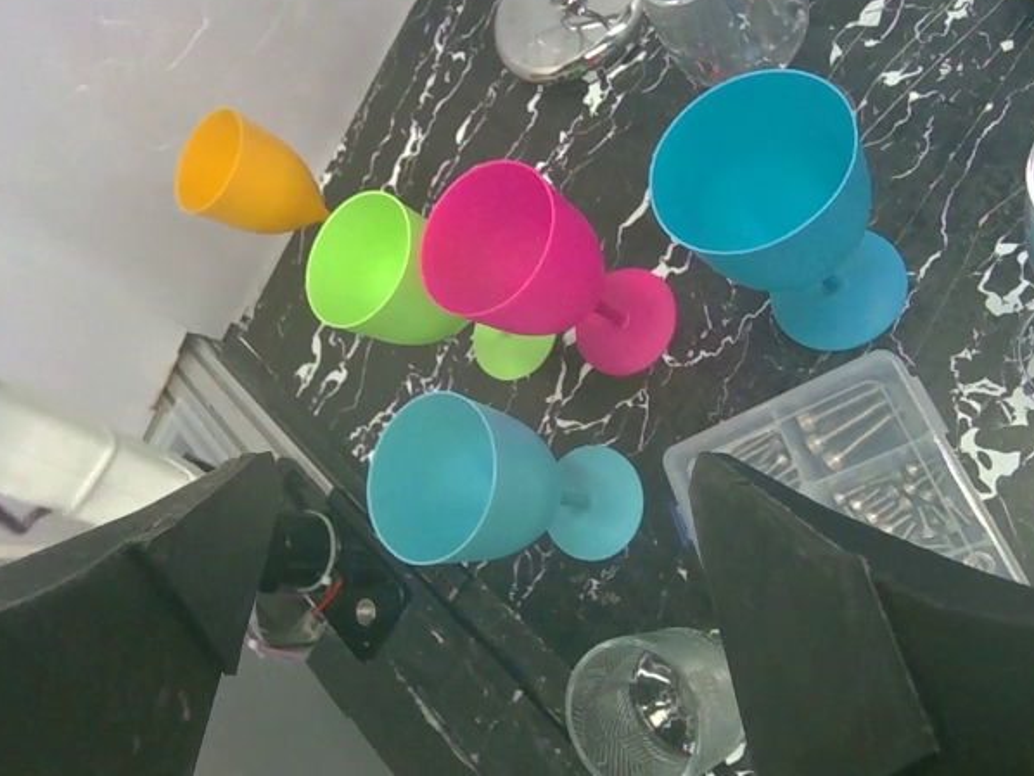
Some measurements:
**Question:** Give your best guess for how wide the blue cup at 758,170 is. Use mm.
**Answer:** 77

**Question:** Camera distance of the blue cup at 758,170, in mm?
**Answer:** 356

